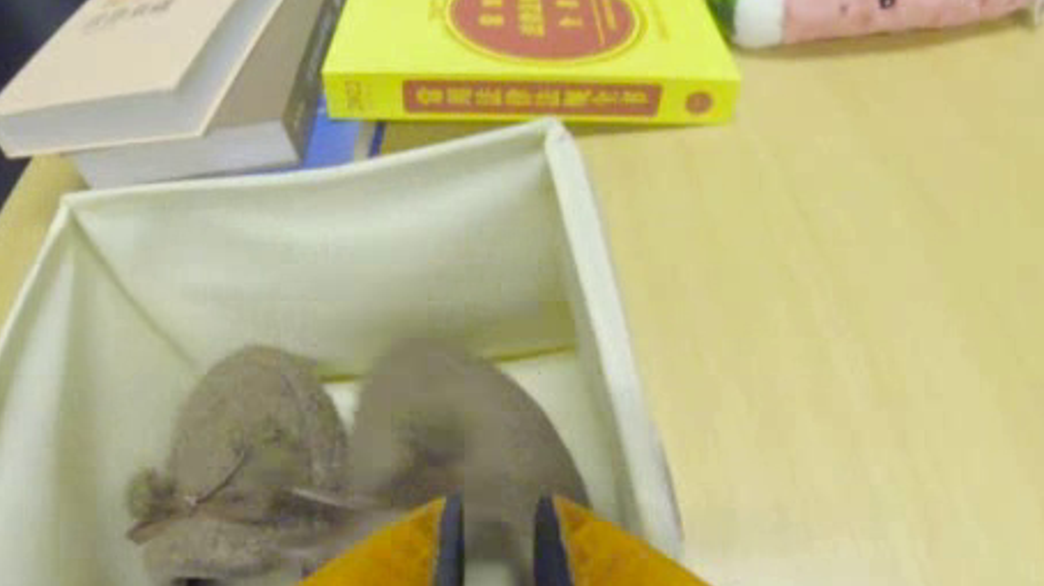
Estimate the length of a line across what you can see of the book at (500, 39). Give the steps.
Real size ~ 26.1 cm
Edge pixels: (332, 38), (725, 41)
Size in pixels = sqrt((725 - 332)**2 + (41 - 38)**2) = 393 px
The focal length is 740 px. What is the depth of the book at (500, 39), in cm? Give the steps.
Depth = focal length * real size / size in pixels = 740 * 26.1 / 393 = 49.1 cm
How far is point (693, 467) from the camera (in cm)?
27.8
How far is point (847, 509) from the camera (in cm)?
25.0
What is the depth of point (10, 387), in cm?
18.2
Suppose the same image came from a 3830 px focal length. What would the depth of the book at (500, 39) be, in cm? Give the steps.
Depth = focal length * real size / size in pixels = 3830 * 26.1 / 393 = 254.4 cm
